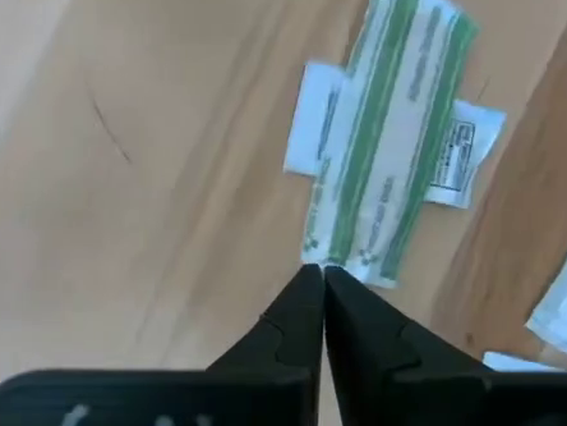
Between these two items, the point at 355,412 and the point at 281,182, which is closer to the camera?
the point at 355,412

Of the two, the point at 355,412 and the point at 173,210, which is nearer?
the point at 355,412

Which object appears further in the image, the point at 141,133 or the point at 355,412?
the point at 141,133

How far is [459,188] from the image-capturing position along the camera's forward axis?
0.127 metres

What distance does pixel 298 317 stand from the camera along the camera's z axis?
0.074m

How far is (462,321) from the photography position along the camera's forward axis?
12.9 cm

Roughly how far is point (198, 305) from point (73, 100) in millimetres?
66

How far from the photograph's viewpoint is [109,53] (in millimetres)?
112

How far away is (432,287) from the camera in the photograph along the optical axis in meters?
0.128

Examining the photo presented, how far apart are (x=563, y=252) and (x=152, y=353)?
133 mm

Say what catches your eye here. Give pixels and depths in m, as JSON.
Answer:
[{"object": "green-striped strip wrapper", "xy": [390, 126], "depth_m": 0.123}]

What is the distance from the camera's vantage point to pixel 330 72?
120mm

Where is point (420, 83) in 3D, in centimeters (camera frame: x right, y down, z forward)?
(4.1, -3.9, 12.4)

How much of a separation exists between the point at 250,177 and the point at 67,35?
6.2cm

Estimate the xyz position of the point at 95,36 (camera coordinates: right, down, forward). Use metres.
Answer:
(-0.051, -0.047, 0.112)

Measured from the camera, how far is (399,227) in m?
0.125

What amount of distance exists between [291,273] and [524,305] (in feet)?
0.254

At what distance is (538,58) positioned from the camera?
0.128m
